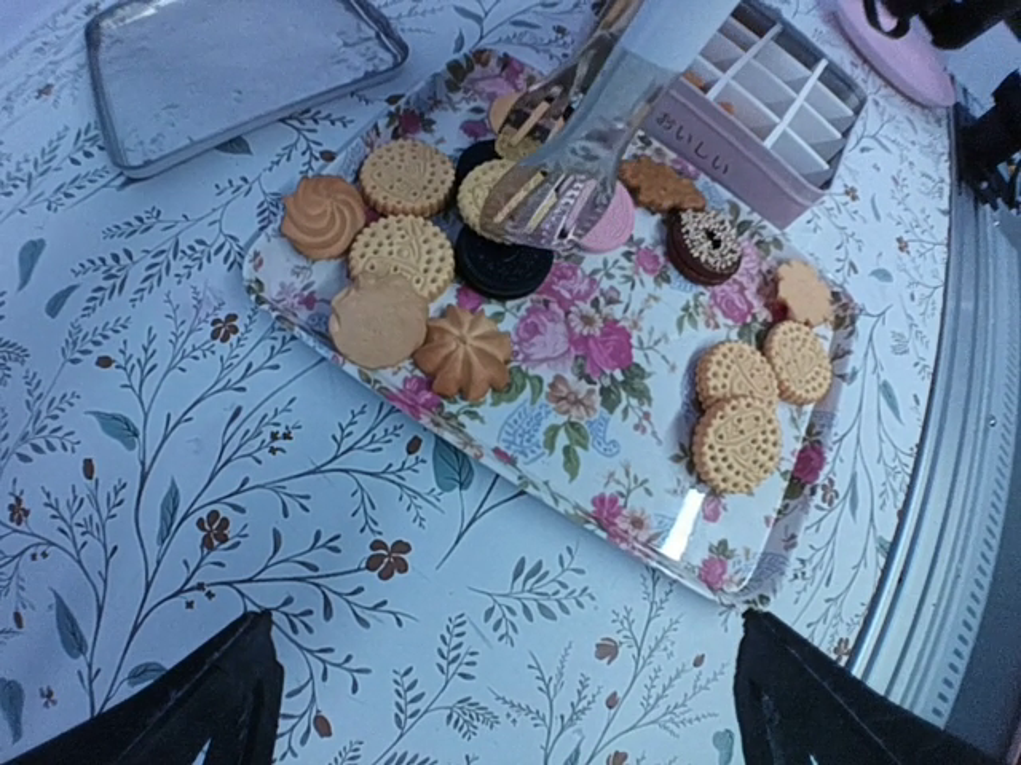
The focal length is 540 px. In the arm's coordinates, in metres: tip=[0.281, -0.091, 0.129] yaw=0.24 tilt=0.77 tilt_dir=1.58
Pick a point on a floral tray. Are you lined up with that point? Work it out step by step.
Floral tray: pixel (591, 426)
Where the gripper would land if it went straight down: (442, 590)
Offset right in the picture ≈ 0.066 m
Offset up in the picture ≈ 0.072 m
Picture right, in the arm's axes = (cos(yaw), sin(yaw)) = (cos(0.24), sin(0.24)) = (0.971, 0.238)
Picture up, in the arm's axes = (-sin(yaw), cos(yaw)) = (-0.238, 0.971)
Move = offset right · picture right + offset up · picture up = 0.066 · (0.971, 0.238) + 0.072 · (-0.238, 0.971) = (0.047, 0.086) m
New position = tip + move = (0.281, -0.091) + (0.047, 0.086) = (0.328, -0.005) m
Distance to move = √(0.047² + 0.086²) = 0.098 m
Lined up (within 0.02 m)? 0.098 ≥ 0.02, so no
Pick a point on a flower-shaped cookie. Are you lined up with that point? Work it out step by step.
Flower-shaped cookie: pixel (466, 354)
Where the gripper would land if it went straight down: (442, 590)
Offset right in the picture ≈ 0.007 m
Offset up in the picture ≈ 0.099 m
Picture right, in the arm's axes = (cos(yaw), sin(yaw)) = (cos(0.24), sin(0.24)) = (0.971, 0.238)
Picture up, in the arm's axes = (-sin(yaw), cos(yaw)) = (-0.238, 0.971)
Move = offset right · picture right + offset up · picture up = 0.007 · (0.971, 0.238) + 0.099 · (-0.238, 0.971) = (-0.017, 0.098) m
New position = tip + move = (0.281, -0.091) + (-0.017, 0.098) = (0.264, 0.007) m
Distance to move = √((-0.017)² + 0.098²) = 0.099 m
Lined up (within 0.02 m)? 0.099 ≥ 0.02, so no
